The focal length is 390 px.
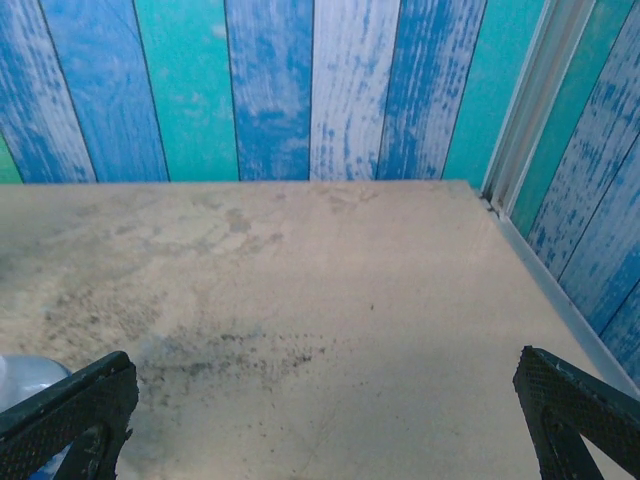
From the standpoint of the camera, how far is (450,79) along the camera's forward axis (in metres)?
0.480

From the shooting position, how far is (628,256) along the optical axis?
1.184ft

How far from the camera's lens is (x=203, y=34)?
1.412 ft

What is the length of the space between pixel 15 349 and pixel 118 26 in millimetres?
337

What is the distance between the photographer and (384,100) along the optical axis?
48.9 cm

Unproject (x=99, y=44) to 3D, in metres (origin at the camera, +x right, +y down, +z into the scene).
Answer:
(-0.243, -0.213, 0.428)

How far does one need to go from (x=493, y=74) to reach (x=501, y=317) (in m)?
0.303

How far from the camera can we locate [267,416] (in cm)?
27.8

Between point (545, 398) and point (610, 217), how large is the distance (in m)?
0.386

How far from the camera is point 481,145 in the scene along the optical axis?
536 mm

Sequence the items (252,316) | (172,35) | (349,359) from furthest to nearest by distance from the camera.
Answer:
1. (172,35)
2. (252,316)
3. (349,359)

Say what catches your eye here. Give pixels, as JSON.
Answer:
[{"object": "clear bottle", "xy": [26, 378]}]

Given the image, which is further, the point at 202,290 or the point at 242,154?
the point at 242,154

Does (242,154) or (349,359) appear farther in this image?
(242,154)

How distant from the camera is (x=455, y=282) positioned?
0.392 metres

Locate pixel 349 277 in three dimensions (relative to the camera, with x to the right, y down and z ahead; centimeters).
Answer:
(2.9, 4.0, 39.1)

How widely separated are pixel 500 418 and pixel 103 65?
1.722ft

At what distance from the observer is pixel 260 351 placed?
0.321 meters
